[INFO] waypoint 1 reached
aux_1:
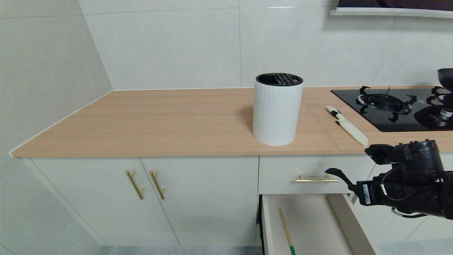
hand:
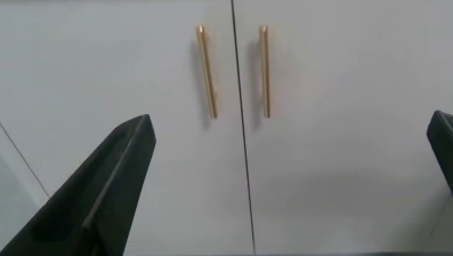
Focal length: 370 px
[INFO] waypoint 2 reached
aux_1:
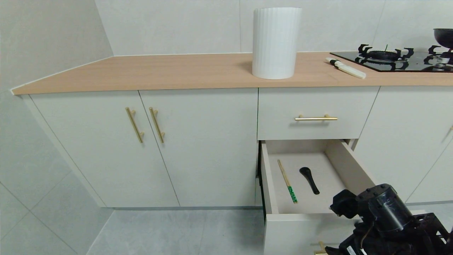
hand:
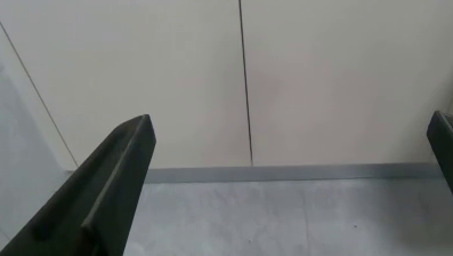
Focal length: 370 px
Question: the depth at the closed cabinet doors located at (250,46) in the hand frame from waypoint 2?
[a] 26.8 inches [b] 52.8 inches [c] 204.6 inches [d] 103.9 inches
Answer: a

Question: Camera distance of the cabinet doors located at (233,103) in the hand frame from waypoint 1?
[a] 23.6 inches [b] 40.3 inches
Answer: a

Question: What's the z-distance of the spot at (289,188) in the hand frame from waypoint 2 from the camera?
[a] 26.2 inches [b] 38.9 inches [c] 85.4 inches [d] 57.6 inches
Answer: b

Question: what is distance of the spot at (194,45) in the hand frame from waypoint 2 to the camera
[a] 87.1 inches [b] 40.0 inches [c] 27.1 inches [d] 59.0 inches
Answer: c

